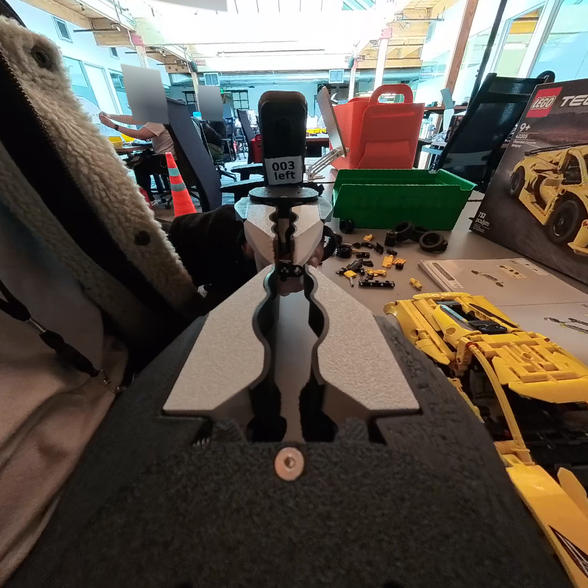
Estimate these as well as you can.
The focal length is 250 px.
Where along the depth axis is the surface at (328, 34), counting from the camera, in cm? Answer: 476.1 cm
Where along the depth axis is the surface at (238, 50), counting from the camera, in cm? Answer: 494.7 cm
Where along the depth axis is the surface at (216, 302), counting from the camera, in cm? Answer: 32.6 cm
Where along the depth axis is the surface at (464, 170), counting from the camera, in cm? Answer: 161.7 cm
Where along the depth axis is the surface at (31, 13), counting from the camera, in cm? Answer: 408.3 cm
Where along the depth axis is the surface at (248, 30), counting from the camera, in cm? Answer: 461.3 cm
